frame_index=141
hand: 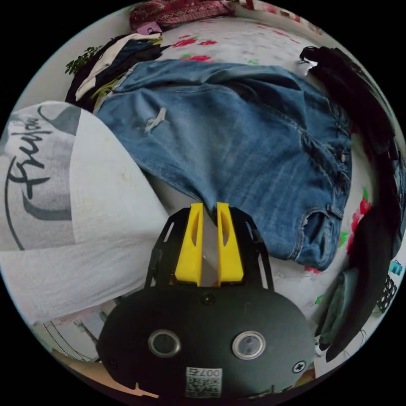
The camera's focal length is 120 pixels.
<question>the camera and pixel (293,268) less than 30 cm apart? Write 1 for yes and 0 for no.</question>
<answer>1</answer>
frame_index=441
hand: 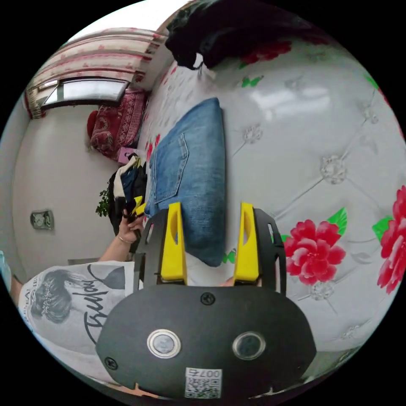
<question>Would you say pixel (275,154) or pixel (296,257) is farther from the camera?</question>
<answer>Pixel (275,154)</answer>
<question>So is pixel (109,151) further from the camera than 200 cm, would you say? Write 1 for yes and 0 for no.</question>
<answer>0</answer>
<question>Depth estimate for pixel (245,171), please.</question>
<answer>16.0 cm</answer>
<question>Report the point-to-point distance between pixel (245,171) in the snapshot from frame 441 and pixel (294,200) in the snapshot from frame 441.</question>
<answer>7.9 cm</answer>
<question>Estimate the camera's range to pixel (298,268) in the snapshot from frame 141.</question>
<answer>18.2 cm</answer>
